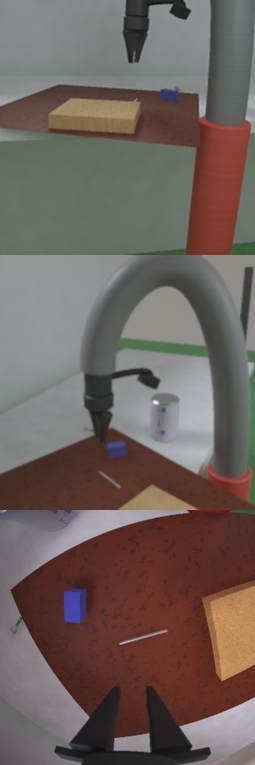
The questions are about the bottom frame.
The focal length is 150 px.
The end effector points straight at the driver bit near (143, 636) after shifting 1.2 centimetres to the right and 1.6 centimetres up.
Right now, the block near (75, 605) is 12.0 centimetres from the gripper tips.
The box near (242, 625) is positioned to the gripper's right.
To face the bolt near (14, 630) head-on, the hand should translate 21.2 centimetres to the left and 3.8 centimetres up.
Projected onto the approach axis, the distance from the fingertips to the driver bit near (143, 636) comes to 9.0 centimetres.
